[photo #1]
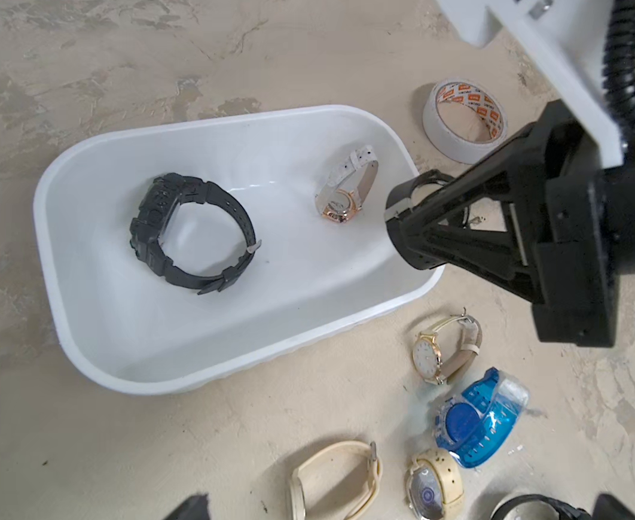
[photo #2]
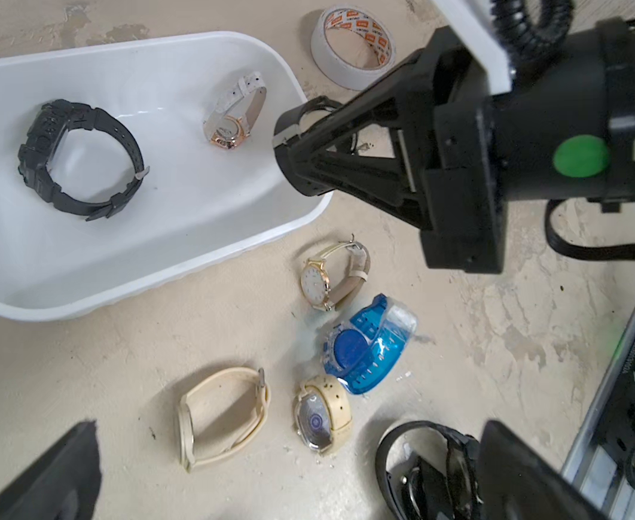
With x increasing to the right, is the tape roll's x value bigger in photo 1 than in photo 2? yes
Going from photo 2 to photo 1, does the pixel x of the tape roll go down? no
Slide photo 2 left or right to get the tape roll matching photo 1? right
